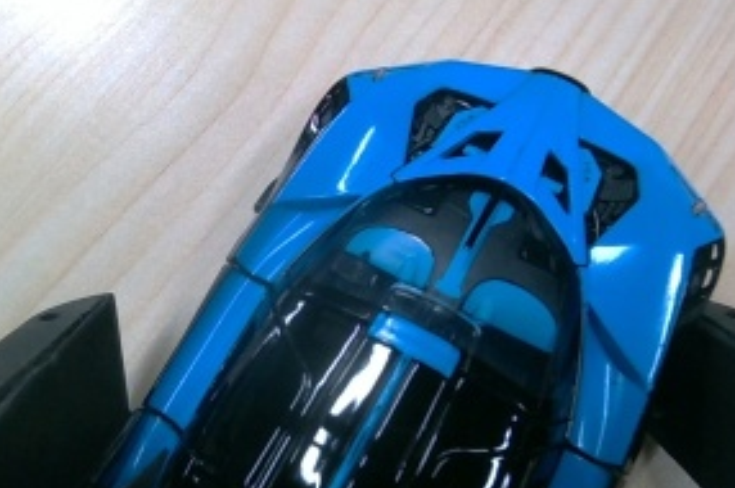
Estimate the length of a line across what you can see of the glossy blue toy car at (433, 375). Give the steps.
Real size ≈ 5.7 cm
Endpoints: (229, 259), (615, 479)
Size in the image = √((615 − 229)² + (479 − 259)²) = 444 px
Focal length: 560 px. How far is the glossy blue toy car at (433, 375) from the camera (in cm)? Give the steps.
Distance = focal length × real size ÷ size in the image = 560 × 5.7 ÷ 444 = 7.2 cm
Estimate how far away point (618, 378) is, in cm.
6.9
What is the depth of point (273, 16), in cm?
13.1
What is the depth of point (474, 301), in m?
0.07
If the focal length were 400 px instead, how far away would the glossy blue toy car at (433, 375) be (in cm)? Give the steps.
Distance = focal length × real size ÷ size in the image = 400 × 5.7 ÷ 444 = 5.1 cm
